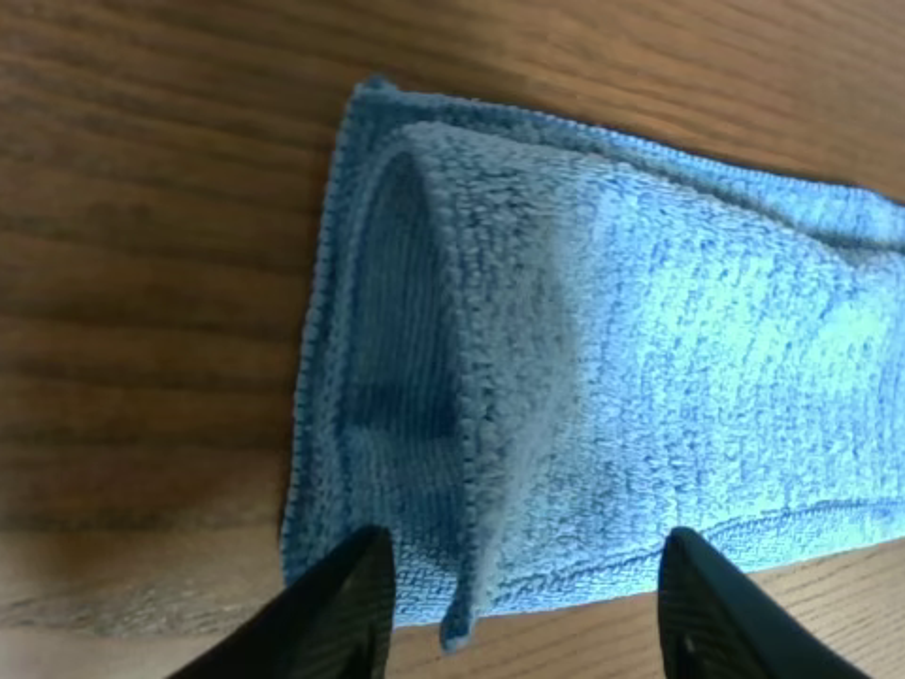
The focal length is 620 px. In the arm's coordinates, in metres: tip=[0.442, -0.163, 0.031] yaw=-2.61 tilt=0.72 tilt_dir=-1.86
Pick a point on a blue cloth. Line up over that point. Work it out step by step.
Blue cloth: pixel (643, 340)
Spot straight below the gripper: (485, 541)
Offset right in the image ≈ 0.053 m
Offset up in the image ≈ 0.035 m
Image right, in the arm's axes = (cos(yaw), sin(yaw)) = (cos(-2.61), sin(-2.61)) = (-0.862, -0.507)
Image up, in the arm's axes = (-sin(yaw), cos(yaw)) = (0.507, -0.862)
Move = offset right · image right + offset up · image up = 0.053 · (-0.862, -0.507) + 0.035 · (0.507, -0.862) = (-0.028, -0.057) m
New position = tip + move = (0.442, -0.163) + (-0.028, -0.057) = (0.414, -0.220) m
Distance to move = √((-0.028)² + (-0.057)²) = 0.064 m
Lined up before the move (within 0.02 m)? 0.064 ≥ 0.02, so no
